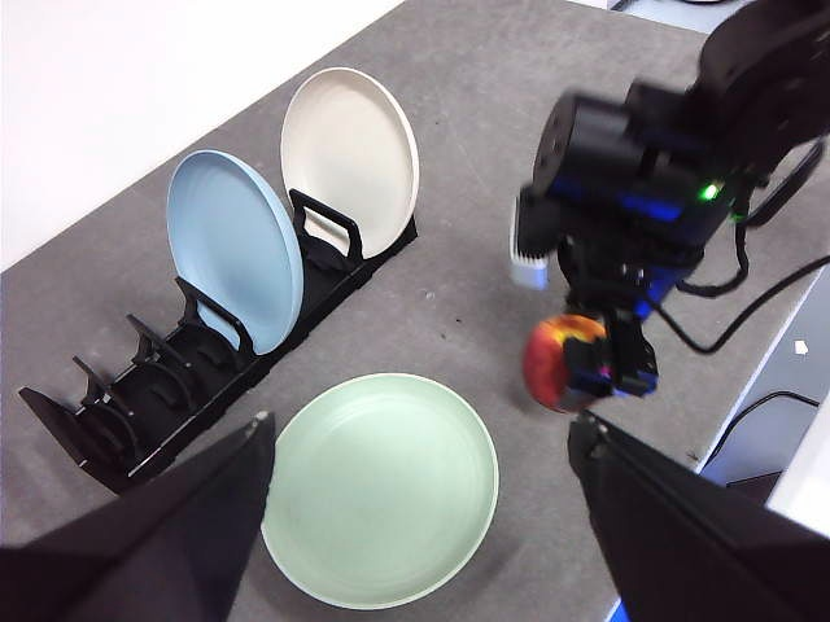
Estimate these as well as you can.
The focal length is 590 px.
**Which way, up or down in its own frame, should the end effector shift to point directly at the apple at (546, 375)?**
down

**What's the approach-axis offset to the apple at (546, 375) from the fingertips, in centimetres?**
around 29.2 cm

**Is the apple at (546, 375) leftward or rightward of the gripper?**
right

